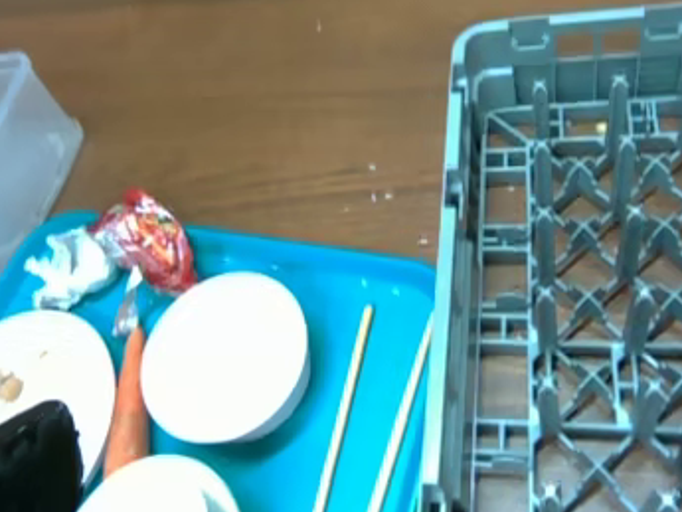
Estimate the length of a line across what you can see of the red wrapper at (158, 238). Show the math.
Physical size ~ 5.5 cm
Edges: (129, 267), (177, 220)
Size in pixels = sqrt((177 - 129)**2 + (267 - 220)**2) = 67 px
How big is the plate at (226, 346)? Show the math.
Physical size ~ 11.6 cm
Edges: (225, 275), (225, 441)
Size in pixels = 441 - 275 = 166 px
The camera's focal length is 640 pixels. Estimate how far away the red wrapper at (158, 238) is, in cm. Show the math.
Depth = focal length * physical size / size in pixels = 640 * 5.5 / 67 = 52.5 cm
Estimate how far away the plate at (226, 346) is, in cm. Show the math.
Depth = focal length * physical size / size in pixels = 640 * 11.6 / 166 = 44.7 cm
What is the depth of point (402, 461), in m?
0.41
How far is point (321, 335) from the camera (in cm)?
47.7
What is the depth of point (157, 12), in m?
0.78
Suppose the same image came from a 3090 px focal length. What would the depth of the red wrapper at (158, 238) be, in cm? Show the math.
Depth = focal length * physical size / size in pixels = 3090 * 5.5 / 67 = 253.7 cm
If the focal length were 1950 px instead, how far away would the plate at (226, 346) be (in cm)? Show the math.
Depth = focal length * physical size / size in pixels = 1950 * 11.6 / 166 = 136.3 cm
